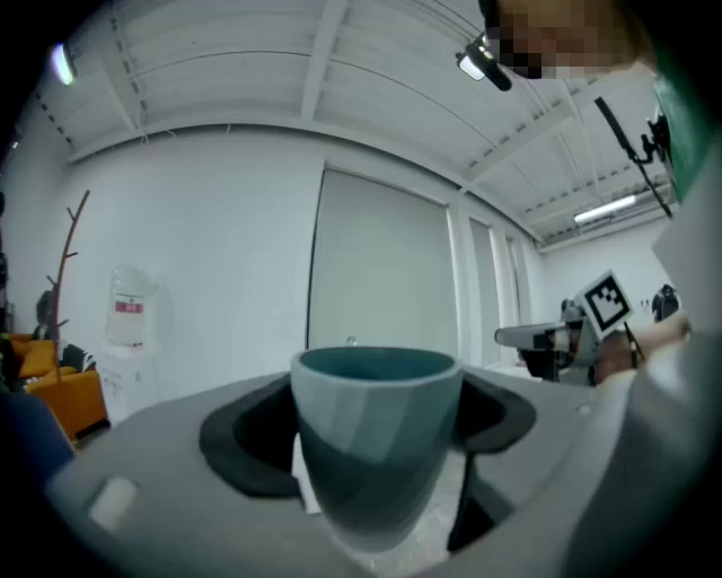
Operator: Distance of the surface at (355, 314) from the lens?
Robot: 1.40 metres
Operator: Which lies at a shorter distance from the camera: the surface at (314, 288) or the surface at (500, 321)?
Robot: the surface at (314, 288)
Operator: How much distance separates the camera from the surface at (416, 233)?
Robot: 1.80 metres
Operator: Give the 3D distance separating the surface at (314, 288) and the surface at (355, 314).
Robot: 0.40 metres
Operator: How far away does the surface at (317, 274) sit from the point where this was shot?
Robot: 1.34 metres
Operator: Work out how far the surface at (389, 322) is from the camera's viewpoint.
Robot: 1.50 metres
